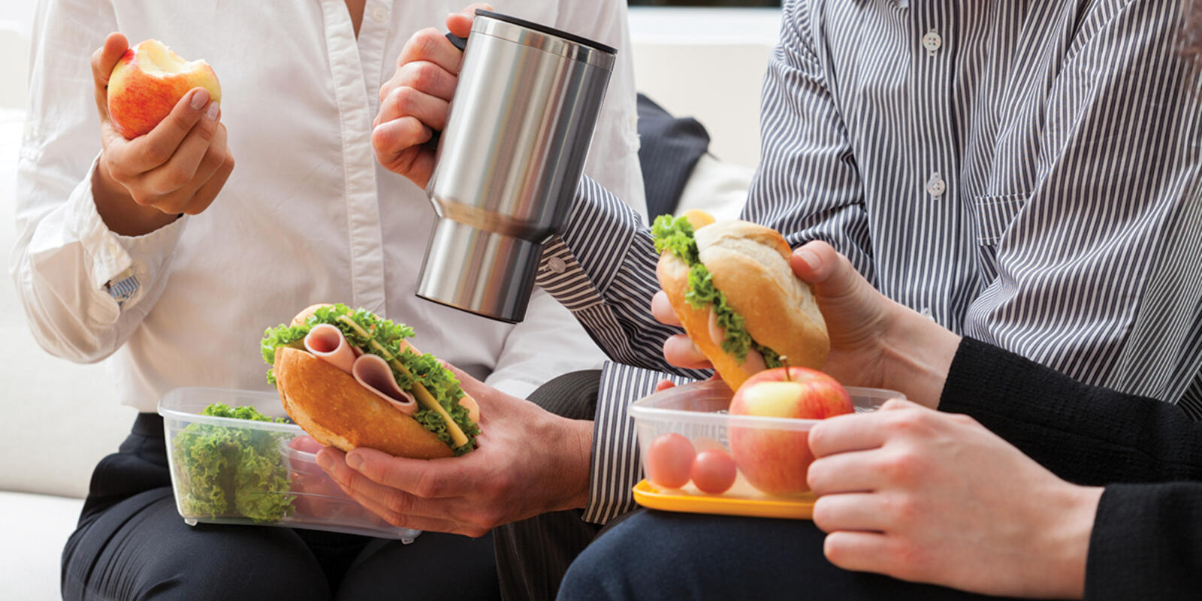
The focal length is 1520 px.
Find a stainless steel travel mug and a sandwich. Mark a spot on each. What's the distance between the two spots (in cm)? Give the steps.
Stainless steel travel mug: pixel (508, 160), depth ~ 89.9 cm
Sandwich: pixel (366, 386), depth ~ 90.3 cm
Difference across the image ~ 15.8 cm
Depth difference = 90.3 - 89.9 = 0.4 cm
Total distance = sqrt(difference across the image**2 + depth difference**2) = sqrt(15.8**2 + 0.4**2) = 15.8 cm
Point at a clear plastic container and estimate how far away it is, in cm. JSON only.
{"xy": [749, 450], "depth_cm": 78.1}
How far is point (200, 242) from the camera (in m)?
1.17
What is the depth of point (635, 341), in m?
1.09
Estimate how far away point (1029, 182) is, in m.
1.00
